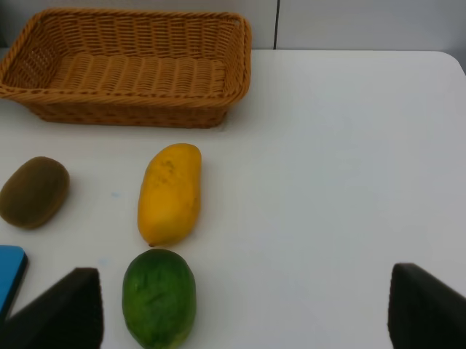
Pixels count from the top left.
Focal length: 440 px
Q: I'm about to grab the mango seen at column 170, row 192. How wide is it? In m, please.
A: 0.058 m
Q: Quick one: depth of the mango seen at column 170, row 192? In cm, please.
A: 40.7 cm
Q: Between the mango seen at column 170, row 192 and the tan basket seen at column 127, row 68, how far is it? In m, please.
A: 0.267 m
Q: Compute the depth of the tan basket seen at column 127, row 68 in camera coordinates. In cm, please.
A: 60.1 cm
